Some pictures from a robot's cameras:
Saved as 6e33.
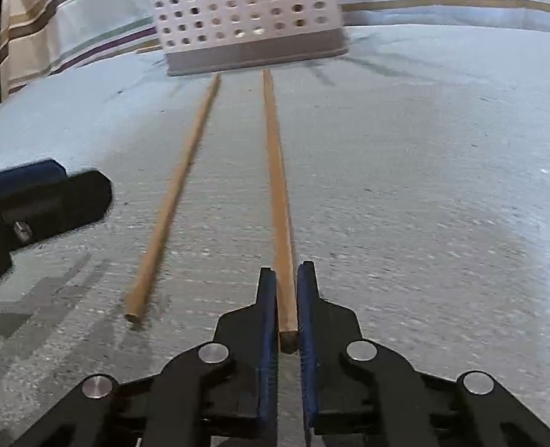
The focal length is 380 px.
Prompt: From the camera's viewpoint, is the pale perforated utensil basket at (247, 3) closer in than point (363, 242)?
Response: No

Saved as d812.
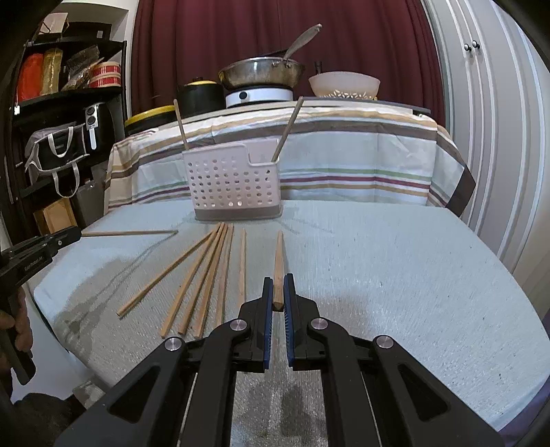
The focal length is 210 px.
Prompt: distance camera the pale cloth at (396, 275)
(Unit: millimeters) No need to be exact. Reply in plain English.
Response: In this image, the depth of the pale cloth at (396, 275) is roughly 229 millimetres.

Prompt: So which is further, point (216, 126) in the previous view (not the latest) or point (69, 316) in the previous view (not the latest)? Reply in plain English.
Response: Of point (216, 126) in the previous view (not the latest) and point (69, 316) in the previous view (not the latest), the more distant from the viewpoint is point (216, 126) in the previous view (not the latest).

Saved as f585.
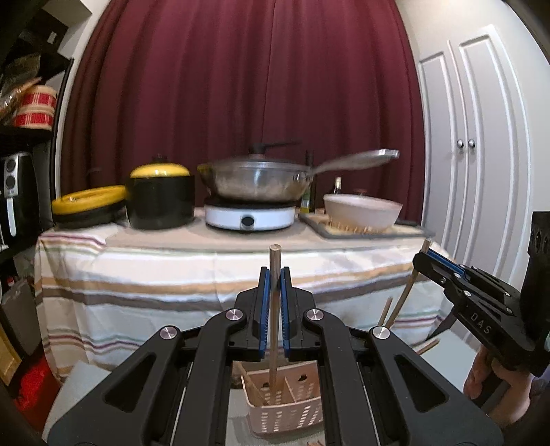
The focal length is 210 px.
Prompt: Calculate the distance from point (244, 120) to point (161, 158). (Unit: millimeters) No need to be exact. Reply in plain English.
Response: Going straight from point (244, 120) to point (161, 158) covers 448 millimetres.

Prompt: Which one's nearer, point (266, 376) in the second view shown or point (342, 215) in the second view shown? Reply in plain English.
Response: Out of point (266, 376) in the second view shown and point (342, 215) in the second view shown, closest to the camera is point (266, 376) in the second view shown.

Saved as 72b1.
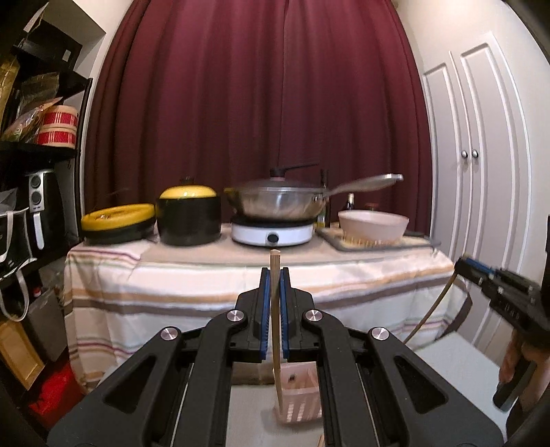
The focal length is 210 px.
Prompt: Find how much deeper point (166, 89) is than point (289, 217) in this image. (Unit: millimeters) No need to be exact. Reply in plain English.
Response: Taking point (289, 217) as the reference, point (166, 89) is farther away by 204 millimetres.

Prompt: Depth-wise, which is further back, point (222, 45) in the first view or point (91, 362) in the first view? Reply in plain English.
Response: Of point (222, 45) in the first view and point (91, 362) in the first view, the camera is farther from point (222, 45) in the first view.

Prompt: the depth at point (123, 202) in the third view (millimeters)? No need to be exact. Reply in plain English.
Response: The depth of point (123, 202) in the third view is 536 millimetres.

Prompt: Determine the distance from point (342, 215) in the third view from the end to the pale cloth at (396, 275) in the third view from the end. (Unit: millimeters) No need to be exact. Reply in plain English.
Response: A straight line from point (342, 215) in the third view from the end to the pale cloth at (396, 275) in the third view from the end would be 185 millimetres long.

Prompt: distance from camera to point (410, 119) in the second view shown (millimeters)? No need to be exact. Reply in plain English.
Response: The distance from the camera to point (410, 119) in the second view shown comes out to 408 millimetres.

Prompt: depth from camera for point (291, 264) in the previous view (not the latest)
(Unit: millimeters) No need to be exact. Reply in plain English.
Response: The distance between the lens and point (291, 264) in the previous view (not the latest) is 431 millimetres.

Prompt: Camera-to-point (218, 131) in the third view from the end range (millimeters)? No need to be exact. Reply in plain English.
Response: In camera coordinates, point (218, 131) in the third view from the end has a depth of 544 millimetres.

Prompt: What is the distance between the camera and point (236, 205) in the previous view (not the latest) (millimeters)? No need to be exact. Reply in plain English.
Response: The distance between the lens and point (236, 205) in the previous view (not the latest) is 488 millimetres.

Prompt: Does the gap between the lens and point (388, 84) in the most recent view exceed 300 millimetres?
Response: Yes

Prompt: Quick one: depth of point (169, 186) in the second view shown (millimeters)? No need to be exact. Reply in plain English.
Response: The camera sees point (169, 186) in the second view shown at a depth of 668 millimetres.

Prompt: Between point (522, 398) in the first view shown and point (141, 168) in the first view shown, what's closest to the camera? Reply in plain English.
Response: Of point (522, 398) in the first view shown and point (141, 168) in the first view shown, the lower depth value goes to point (522, 398) in the first view shown.

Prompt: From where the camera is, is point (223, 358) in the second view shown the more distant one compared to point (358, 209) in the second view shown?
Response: No

